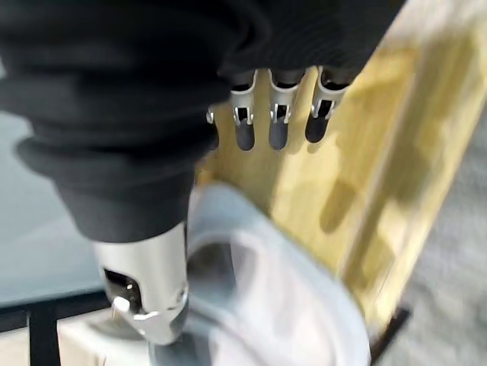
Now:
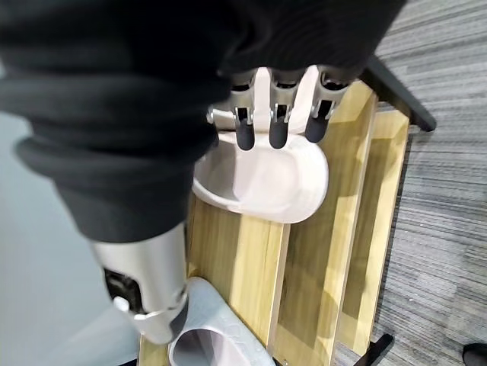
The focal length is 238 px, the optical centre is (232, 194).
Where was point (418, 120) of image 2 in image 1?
out of view
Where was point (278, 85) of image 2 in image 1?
on the gripper
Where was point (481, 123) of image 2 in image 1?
out of view
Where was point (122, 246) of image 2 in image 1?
on the gripper
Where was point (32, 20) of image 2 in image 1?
on the gripper
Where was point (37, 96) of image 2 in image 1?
on the gripper
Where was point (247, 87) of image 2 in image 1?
on the gripper
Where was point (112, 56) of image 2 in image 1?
on the gripper
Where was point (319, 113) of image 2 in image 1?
on the gripper
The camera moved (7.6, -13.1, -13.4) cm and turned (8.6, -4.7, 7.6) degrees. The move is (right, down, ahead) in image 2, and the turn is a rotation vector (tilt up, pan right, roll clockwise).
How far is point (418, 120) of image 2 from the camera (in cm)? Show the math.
In image 1: out of view, so can't triangulate
Depth ≈ 47.9 cm
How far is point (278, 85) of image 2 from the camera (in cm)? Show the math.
In image 1: it moves with the camera, so can't triangulate
Depth ≈ 12.5 cm
